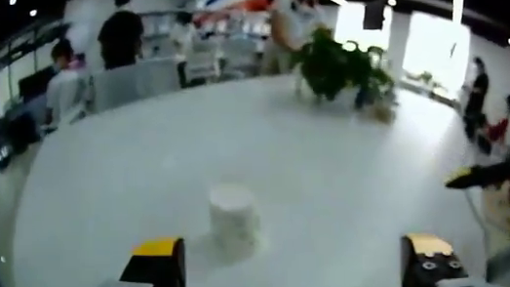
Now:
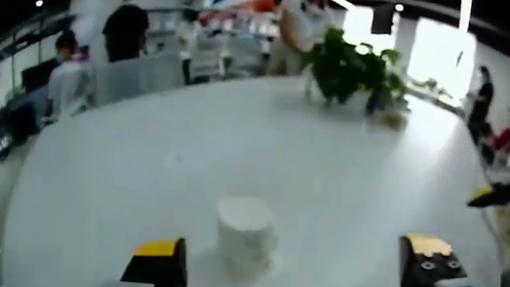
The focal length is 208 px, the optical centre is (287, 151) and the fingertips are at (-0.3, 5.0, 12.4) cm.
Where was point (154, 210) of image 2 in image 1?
[153, 207]
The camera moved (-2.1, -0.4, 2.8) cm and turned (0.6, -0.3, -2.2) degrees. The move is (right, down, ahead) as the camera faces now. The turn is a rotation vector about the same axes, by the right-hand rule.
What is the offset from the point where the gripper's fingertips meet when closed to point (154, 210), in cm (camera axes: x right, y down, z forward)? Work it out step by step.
Same point in image 1: (153, 207)
Lens distortion: too large to triangulate
Depth ≈ 23.7 cm
Right of the camera ≈ -18.5 cm
Down from the camera ≈ 8.2 cm
From the fingertips = (right, down, depth) − fingertips = (-18.5, 8.2, 23.7) − (-0.3, 5.0, 12.4) = (-18.2, 3.2, 11.3) cm
Would the fingertips close on that exact spot? no
